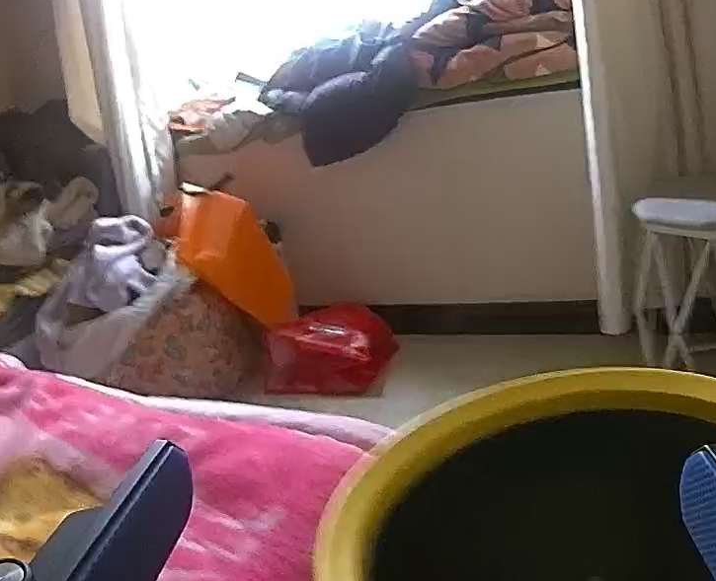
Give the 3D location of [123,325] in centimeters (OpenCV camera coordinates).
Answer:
(-60.2, 8.8, 147.2)

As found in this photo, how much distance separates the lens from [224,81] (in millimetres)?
2206

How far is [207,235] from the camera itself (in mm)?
1583

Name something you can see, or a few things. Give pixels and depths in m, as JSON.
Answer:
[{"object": "bed", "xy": [211, 556], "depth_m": 0.325}, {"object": "red bag", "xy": [334, 347], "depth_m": 1.571}, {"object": "orange bag", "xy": [232, 245], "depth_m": 1.613}]

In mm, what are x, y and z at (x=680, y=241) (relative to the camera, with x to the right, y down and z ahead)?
(609, -94, 1032)

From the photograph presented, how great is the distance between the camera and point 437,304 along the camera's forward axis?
1.712 meters

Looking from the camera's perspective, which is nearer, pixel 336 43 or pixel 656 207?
pixel 656 207

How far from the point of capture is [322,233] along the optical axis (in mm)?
1787

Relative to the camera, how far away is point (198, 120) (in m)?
1.971

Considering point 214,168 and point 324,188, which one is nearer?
point 324,188

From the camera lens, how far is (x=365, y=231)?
5.639 feet

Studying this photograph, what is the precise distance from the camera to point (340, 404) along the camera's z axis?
1498 millimetres

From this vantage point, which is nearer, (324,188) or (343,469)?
(343,469)

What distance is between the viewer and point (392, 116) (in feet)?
4.913

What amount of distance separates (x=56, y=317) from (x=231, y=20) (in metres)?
1.548

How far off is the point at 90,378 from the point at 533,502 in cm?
138.8

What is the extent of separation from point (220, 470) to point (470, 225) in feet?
4.123

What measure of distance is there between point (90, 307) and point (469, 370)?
101.6cm
